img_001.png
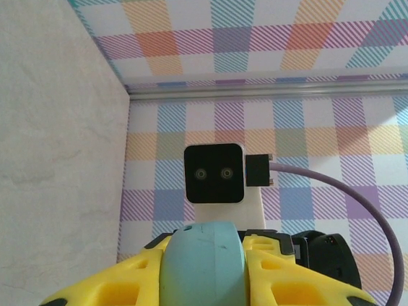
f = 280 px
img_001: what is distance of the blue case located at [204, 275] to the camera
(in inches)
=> 3 in
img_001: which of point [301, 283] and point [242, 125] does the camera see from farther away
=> point [242, 125]
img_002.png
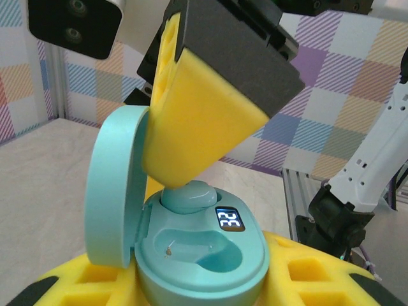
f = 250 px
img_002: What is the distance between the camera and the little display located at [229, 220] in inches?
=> 3 in
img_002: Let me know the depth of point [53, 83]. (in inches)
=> 30 in
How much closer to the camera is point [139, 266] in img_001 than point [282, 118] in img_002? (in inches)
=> 24 in
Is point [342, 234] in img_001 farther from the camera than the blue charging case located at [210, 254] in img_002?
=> yep
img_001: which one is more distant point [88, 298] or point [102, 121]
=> point [102, 121]
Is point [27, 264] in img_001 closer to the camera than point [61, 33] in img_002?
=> nope
